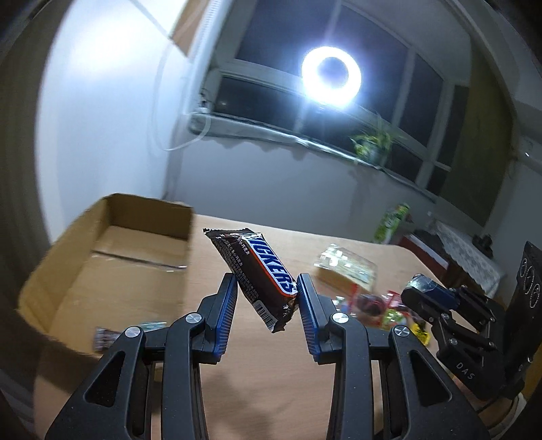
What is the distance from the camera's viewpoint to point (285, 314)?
97 millimetres

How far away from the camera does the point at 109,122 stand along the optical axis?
0.751 ft

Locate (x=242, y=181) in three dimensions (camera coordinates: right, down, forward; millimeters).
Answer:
(-99, -173, 812)

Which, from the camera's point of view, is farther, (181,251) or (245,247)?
(181,251)

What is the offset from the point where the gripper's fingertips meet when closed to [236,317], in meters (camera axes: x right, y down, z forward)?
(-0.036, 0.077, 0.102)

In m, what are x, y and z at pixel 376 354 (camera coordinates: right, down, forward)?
(0.043, 0.051, 0.062)

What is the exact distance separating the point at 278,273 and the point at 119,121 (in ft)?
1.20

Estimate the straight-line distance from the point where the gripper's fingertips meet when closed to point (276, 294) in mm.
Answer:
32

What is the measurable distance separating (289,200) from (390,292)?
0.61 meters

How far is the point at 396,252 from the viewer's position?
53.8 centimetres

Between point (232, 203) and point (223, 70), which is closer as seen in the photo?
point (232, 203)

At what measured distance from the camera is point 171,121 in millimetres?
580

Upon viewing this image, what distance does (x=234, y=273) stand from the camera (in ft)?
0.37

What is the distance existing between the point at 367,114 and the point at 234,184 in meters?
1.42

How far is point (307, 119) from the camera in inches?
56.63

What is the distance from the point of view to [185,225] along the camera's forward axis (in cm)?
31.8

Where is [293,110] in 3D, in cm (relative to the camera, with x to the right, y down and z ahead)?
(20.2, -86.7, 139.5)

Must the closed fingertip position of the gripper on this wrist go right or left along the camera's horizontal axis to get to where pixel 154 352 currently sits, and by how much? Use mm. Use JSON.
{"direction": "left", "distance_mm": 43}

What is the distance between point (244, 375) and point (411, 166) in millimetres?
2359

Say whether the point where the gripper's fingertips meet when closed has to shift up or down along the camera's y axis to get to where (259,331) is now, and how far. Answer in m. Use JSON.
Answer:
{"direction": "down", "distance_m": 0.090}

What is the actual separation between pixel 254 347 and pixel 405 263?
504 millimetres

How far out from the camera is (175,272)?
10.27 inches

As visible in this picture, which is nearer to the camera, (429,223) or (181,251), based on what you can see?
(181,251)

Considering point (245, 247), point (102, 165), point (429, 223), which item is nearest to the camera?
point (245, 247)

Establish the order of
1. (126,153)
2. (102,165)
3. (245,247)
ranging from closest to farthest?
(245,247) < (102,165) < (126,153)

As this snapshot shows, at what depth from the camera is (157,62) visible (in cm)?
30.2

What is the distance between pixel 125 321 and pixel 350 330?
21.9cm
